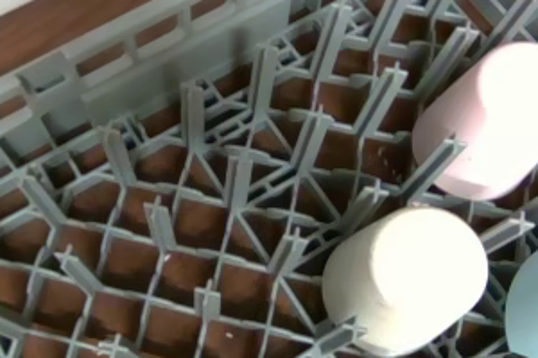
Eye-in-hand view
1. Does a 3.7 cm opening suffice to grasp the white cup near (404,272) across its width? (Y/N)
N
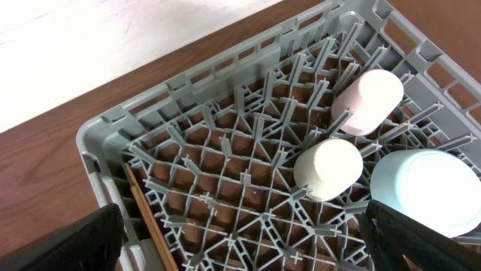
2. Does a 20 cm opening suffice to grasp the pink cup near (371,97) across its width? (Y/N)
Y
